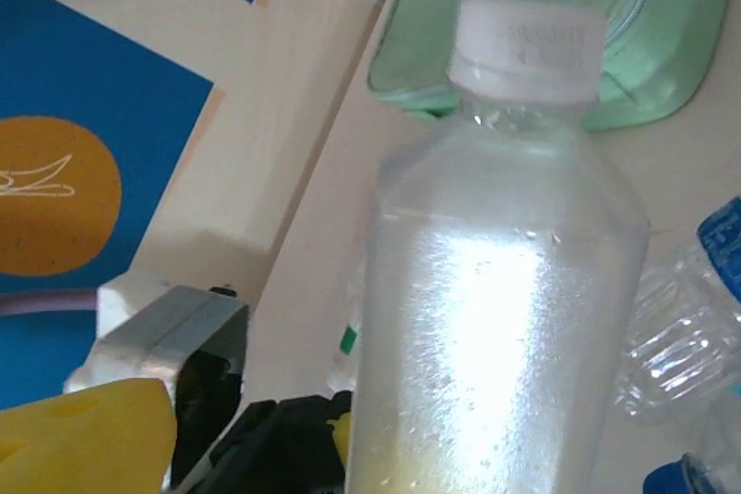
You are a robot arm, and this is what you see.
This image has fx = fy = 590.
<question>If someone viewed this photo upside down, would the white cap located at (521, 51) look lower than the white-capped bottle located at (508, 244) to them?
[A] no
[B] yes</question>
<answer>B</answer>
<question>To reach the white-capped bottle located at (508, 244) from the image centre, should the gripper move away from or towards the image's left edge?
[A] towards
[B] away from</question>
<answer>B</answer>
<question>Which half of a mirrored copy of this photo contains the white-capped bottle located at (508, 244), left or right?
[A] left
[B] right</question>
<answer>A</answer>
